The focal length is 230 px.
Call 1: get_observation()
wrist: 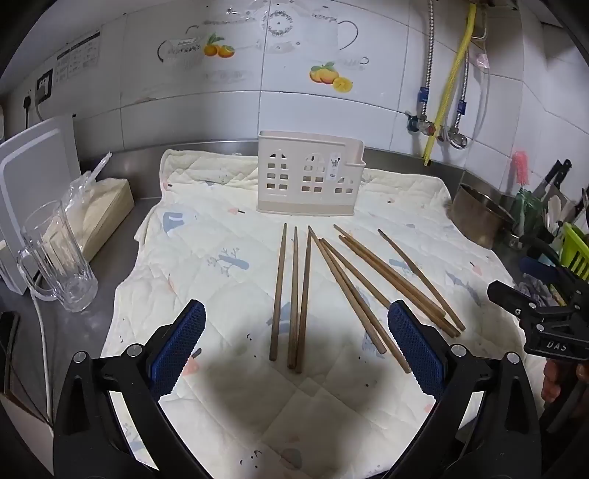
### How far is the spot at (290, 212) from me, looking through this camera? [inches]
16.6

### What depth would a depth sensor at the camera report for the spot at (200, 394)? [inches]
6.1

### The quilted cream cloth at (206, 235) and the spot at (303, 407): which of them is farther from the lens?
quilted cream cloth at (206, 235)

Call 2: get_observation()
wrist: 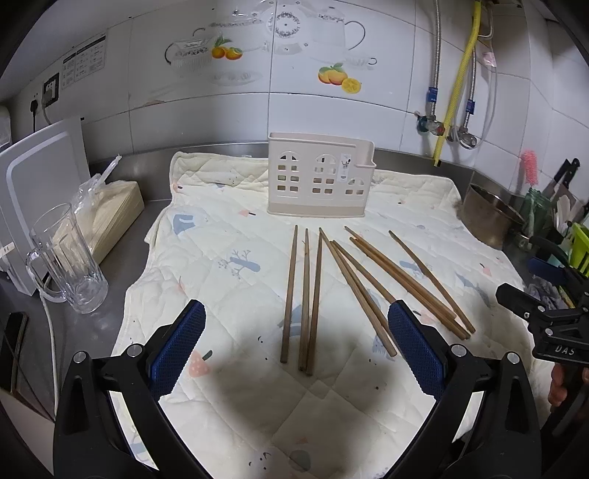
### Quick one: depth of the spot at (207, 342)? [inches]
8.0

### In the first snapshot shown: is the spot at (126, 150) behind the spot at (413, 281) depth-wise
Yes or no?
Yes.

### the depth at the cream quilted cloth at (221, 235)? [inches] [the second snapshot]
13.9

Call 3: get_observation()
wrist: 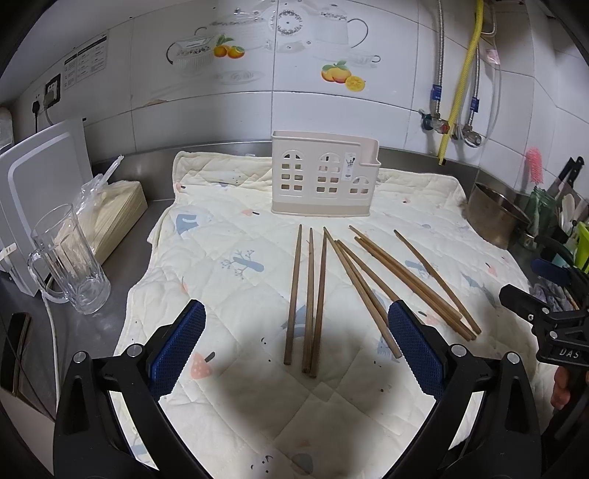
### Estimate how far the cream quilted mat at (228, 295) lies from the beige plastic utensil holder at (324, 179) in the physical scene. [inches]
9.7

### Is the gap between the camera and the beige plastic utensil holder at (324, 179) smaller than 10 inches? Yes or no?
No.

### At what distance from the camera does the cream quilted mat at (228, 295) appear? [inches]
10.2

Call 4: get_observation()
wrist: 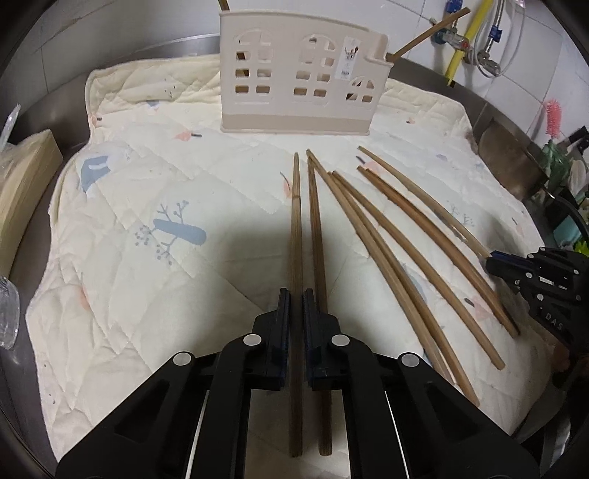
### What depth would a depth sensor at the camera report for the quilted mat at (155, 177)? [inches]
7.0

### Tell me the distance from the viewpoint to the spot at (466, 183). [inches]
10.1

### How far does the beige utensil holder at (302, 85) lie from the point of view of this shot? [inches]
7.8

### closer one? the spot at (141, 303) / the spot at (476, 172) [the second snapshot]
spot at (141, 303)

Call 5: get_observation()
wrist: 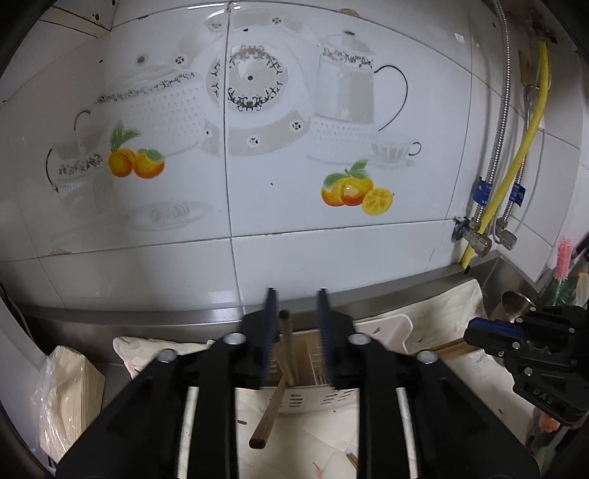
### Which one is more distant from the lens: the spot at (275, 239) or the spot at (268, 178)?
spot at (275, 239)

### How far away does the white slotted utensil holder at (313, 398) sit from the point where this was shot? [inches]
8.2

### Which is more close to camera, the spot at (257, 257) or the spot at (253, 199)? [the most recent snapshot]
spot at (253, 199)

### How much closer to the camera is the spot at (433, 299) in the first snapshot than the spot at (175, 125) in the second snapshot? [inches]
5.2

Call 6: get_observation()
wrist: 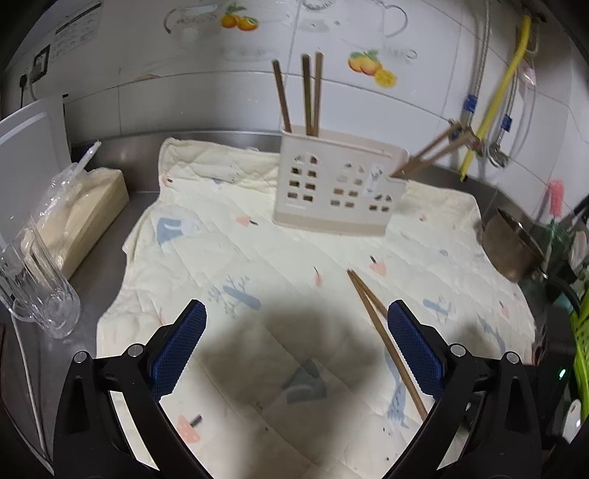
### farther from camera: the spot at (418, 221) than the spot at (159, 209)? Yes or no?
Yes.

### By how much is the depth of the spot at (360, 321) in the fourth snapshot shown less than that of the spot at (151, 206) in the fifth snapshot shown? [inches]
2.6

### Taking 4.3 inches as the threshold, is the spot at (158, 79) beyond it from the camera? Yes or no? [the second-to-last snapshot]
Yes.

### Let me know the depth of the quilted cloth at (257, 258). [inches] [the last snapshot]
11.4

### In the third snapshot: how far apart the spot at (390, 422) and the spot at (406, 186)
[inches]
20.2

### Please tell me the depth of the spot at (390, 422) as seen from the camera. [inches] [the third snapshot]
5.5

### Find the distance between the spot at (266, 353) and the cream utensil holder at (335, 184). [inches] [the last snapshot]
8.9

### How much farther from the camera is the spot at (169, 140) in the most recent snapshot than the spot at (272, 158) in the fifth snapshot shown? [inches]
4.0

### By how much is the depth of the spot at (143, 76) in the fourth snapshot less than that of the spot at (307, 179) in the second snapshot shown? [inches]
7.7

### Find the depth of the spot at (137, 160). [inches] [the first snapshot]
15.7

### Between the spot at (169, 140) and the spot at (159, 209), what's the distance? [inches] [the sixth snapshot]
4.7

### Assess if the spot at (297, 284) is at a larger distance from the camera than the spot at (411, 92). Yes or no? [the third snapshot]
No.

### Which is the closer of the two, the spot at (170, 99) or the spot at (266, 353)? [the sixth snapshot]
spot at (266, 353)

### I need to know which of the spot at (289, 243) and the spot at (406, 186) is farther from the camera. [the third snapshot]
spot at (406, 186)

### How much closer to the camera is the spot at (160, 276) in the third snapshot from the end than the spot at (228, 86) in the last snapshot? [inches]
7.3

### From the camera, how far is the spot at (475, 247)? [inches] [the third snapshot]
14.5

